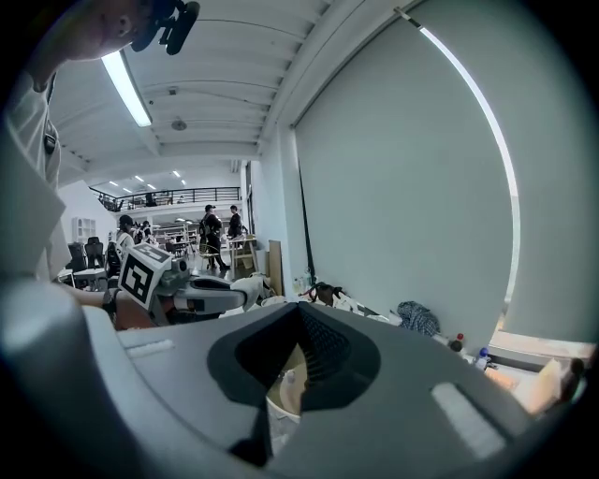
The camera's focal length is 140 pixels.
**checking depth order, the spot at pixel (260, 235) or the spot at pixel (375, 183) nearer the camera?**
the spot at pixel (375, 183)

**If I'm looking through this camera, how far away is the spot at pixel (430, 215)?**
about 0.55 m

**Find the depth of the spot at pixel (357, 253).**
about 1.03 m

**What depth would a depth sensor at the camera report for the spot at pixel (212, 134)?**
about 1.96 m

